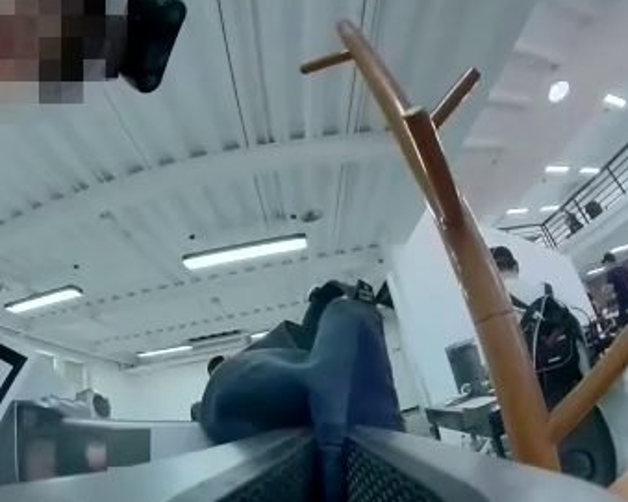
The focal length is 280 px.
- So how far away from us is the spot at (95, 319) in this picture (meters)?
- approximately 3.605 m
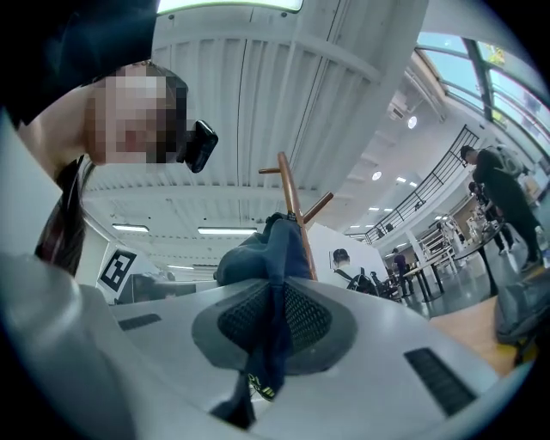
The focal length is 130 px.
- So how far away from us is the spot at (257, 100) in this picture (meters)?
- approximately 1.111 m
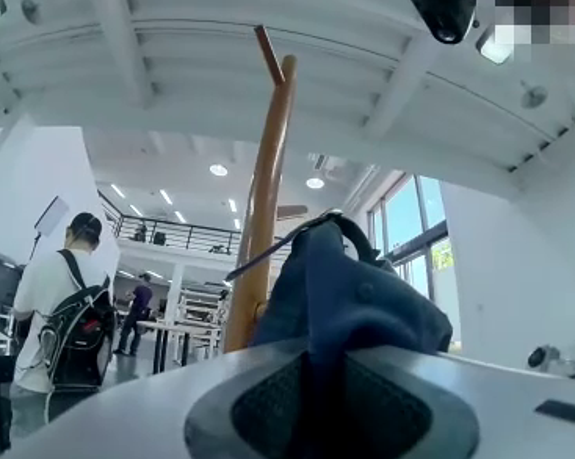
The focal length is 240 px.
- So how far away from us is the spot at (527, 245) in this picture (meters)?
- approximately 1.923 m
